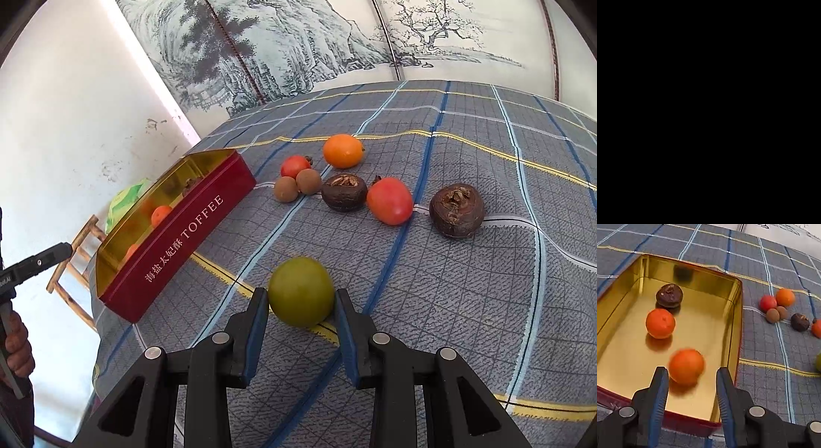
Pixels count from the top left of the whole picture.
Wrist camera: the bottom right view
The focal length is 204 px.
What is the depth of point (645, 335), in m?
0.272
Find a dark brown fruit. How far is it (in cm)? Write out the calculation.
Location: (669, 296)
Edges: (658, 290), (681, 301)
Span in pixels = √((681 - 658)² + (301 - 290)²) = 25 px
Actual span ≈ 3.9 cm
Depth = focal length × actual span / span in pixels = 204 × 3.9 / 25 = 31.8 cm
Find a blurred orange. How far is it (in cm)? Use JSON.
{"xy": [687, 366], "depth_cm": 21.2}
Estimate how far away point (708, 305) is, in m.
0.336
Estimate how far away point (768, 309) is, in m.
0.343
